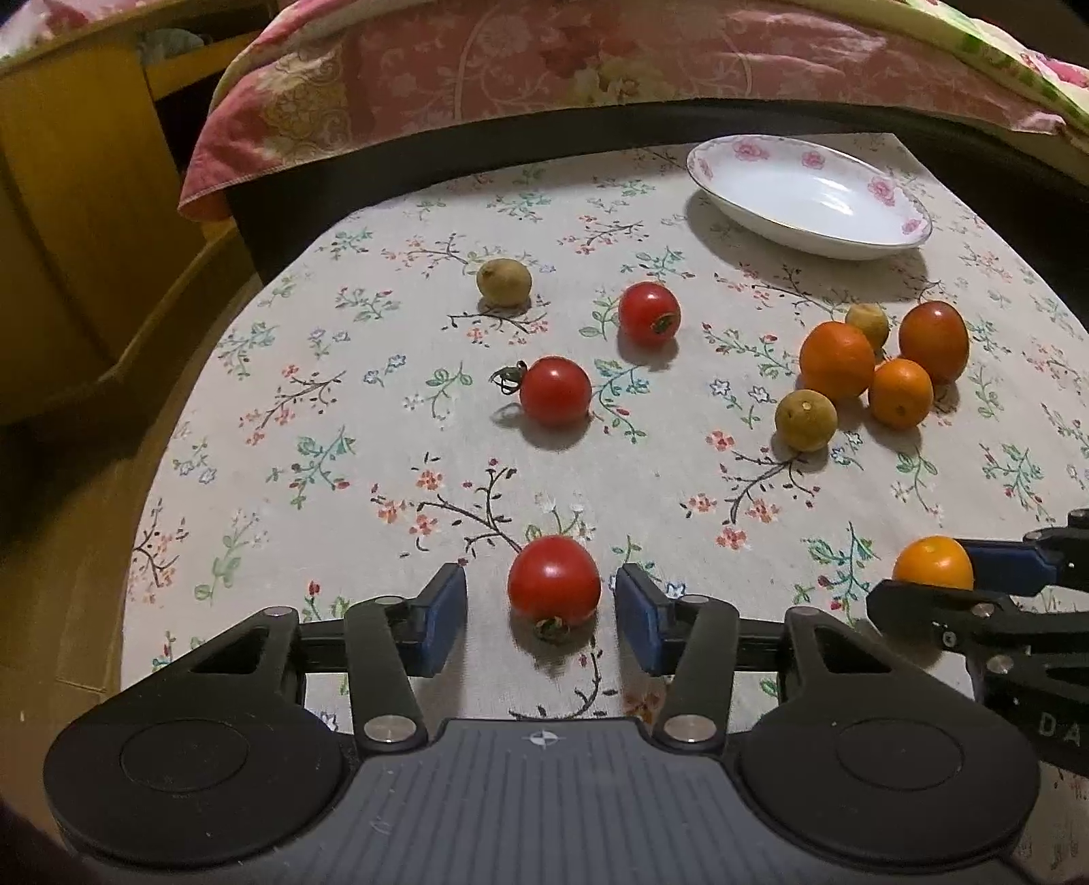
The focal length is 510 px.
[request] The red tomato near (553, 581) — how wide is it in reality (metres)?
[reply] I'd estimate 0.029 metres.
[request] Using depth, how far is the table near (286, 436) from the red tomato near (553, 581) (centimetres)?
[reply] I'd say 15.5 centimetres.
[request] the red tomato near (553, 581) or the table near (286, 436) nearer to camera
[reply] The red tomato is closer.
